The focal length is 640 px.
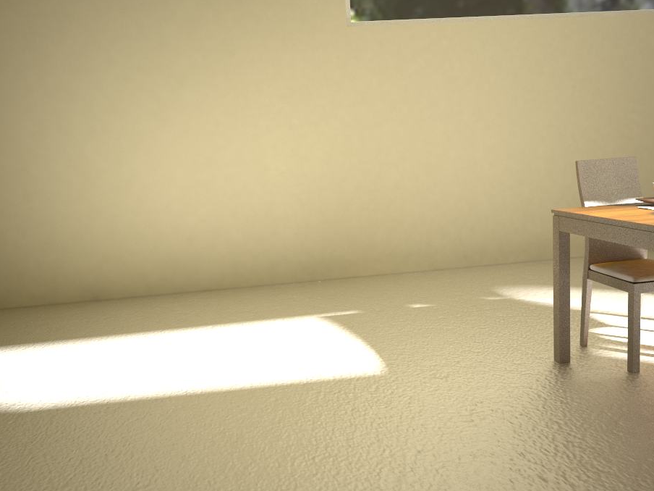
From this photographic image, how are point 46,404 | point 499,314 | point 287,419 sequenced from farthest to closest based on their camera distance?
point 499,314 → point 46,404 → point 287,419

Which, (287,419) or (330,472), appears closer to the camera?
(330,472)

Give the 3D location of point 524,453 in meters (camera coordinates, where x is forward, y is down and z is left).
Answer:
(2.39, 0.77, -0.73)

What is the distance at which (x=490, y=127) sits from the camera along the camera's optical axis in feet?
19.3

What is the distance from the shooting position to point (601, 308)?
4325 mm

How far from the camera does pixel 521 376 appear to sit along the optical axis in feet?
10.4

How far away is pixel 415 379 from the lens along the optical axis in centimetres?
322

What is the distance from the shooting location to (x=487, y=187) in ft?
19.6

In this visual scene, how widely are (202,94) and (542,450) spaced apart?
411cm

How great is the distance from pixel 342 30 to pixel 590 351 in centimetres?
344

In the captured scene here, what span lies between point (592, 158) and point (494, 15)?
1.61 m

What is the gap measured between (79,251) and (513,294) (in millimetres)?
3590

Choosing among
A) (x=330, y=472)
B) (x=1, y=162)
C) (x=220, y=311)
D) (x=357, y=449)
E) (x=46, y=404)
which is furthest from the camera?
(x=1, y=162)

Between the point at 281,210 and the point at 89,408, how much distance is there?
2931mm

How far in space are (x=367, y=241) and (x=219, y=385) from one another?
283 centimetres

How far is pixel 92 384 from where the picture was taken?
3403mm

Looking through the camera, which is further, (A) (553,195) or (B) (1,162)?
(A) (553,195)

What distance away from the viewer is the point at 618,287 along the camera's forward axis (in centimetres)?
320

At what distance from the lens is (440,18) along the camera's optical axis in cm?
578

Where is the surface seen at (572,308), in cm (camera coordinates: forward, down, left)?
(437, 43, -166)

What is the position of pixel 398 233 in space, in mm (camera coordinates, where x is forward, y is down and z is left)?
(5881, -108, -650)

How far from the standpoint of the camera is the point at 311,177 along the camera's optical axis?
18.7 feet

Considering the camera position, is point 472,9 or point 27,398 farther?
point 472,9
